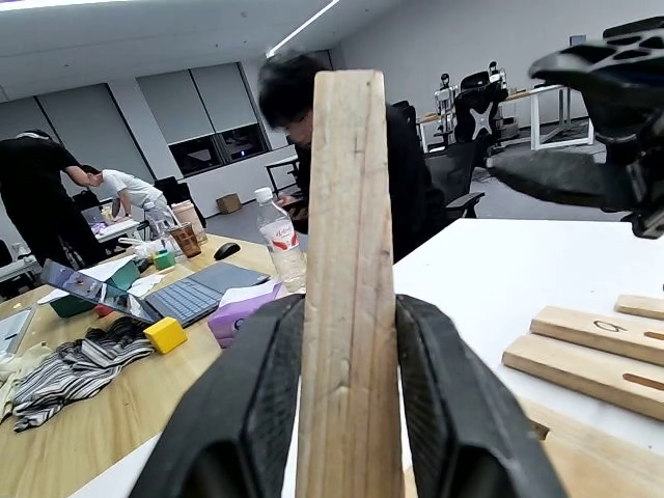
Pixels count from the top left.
I'd like to know the distance between pixel [239, 313] and the crossbar @ [351, 208]. In cm, please.

45.6 centimetres

I'd like the distance from the camera to the crossbar @ [351, 208]. In cm, please.

10.0 centimetres

If you stretched a string from pixel [249, 348] straight to the wooden desk @ [93, 436], how long would it be? In cm, please.

53.4 centimetres

is the wooden desk @ [93, 436] behind pixel [249, 348] depth-wise
Reply YES or NO.

YES

In terms of depth, which comes first from the camera: pixel [239, 313] or pixel [354, 273]?

pixel [354, 273]

